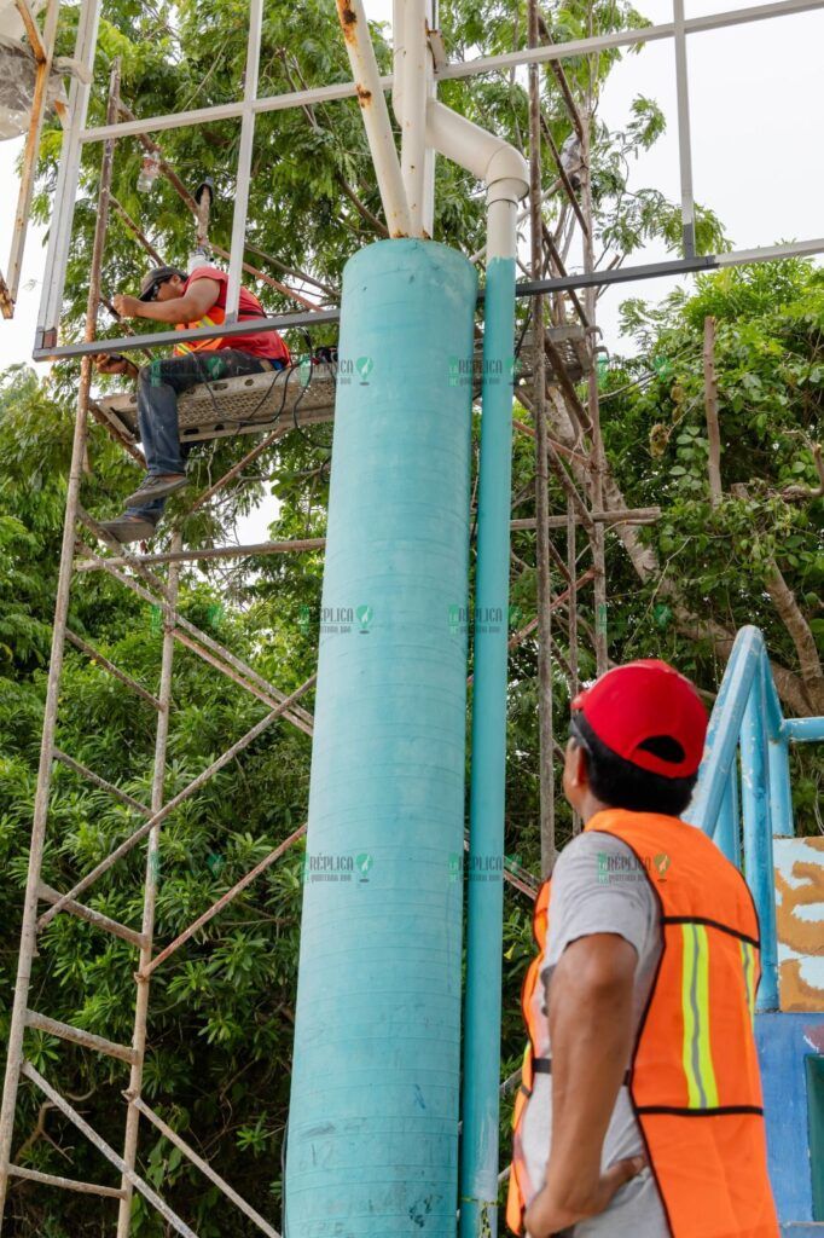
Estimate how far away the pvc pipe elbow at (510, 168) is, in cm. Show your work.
Endpoints: (507, 142), (507, 200)
Actual size ~ 20.2 cm
Size in the image = 200 - 142 = 58 px
Focal length ~ 1500 px
Distance from the camera = focal length * actual size / size in the image = 1500 * 20.2 / 58 = 522.4 cm
